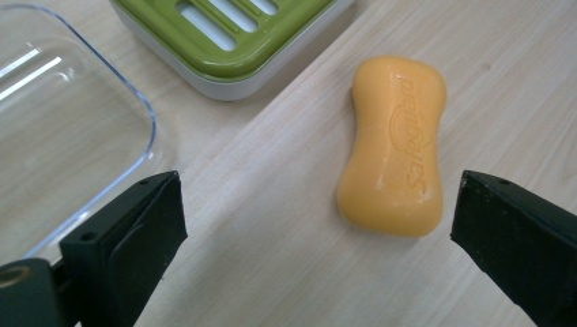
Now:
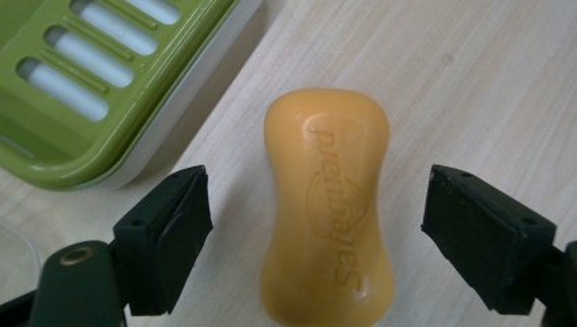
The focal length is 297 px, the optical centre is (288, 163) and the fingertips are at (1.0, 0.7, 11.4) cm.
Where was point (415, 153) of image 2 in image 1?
[458, 128]
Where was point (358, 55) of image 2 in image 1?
[420, 51]
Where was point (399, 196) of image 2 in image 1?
[444, 156]
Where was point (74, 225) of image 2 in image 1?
[187, 126]
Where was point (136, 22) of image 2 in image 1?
out of view
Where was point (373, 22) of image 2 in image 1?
[432, 31]
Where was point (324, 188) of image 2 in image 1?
[404, 117]
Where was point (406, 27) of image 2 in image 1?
[456, 39]
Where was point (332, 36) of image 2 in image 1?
[402, 34]
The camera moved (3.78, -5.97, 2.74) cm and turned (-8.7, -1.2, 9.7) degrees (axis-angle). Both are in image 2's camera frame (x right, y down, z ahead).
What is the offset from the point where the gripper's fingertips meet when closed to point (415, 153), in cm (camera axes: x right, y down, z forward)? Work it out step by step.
Same point in image 1: (458, 128)
Lens distortion: small
Corrected for the turn = (458, 128) rotated by (8.7, 1.2, -9.7) degrees = (460, 50)
Shift in y = 50 - 153 = -103 px
Pixels from centre = 50 - 163 = -113 px
Depth = (focal length × move down - pixels from centre × move ahead) / shift = (297 × (-5.97) - (-113) × 2.74) / (-103) = (-1773.09 - (-309.62)) / (-103) = -1463.47 / (-103) = 14.2 cm
Right of the camera = (x - centre x) × depth / focal length = (415 - 288) × 14.2 / 297 = 6.1 cm
Down from the camera = (y - centre y) × depth / focal length = (153 - 163) × 14.2 / 297 = -0.5 cm
From the fingertips = (right, down, depth) - fingertips = (6.1, -0.5, 14.2) - (1.0, 0.7, 11.4) = (5.1, -1.2, 2.8) cm
Between the fingers? no
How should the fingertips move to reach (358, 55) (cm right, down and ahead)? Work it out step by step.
Same point in image 1: (420, 51)
Lens distortion: small
Corrected for the turn = (420, 51) rotated by (8.7, 1.2, -9.7) degrees = (412, -29)
Shift in y = -29 - 55 = -84 px
Pixels from centre = -29 - 163 = -192 px
Depth = (focal length × move down - pixels from centre × move ahead) / shift = (297 × (-5.97) - (-192) × 2.74) / (-84) = (-1773.09 - (-526.08)) / (-84) = -1247.01 / (-84) = 14.8 cm
Right of the camera = (x - centre x) × depth / focal length = (358 - 288) × 14.8 / 297 = 3.5 cm
Down from the camera = (y - centre y) × depth / focal length = (55 - 163) × 14.8 / 297 = -5.4 cm
From the fingertips = (right, down, depth) - fingertips = (3.5, -5.4, 14.8) - (1.0, 0.7, 11.4) = (2.5, -6.1, 3.4) cm
Between the fingers? no
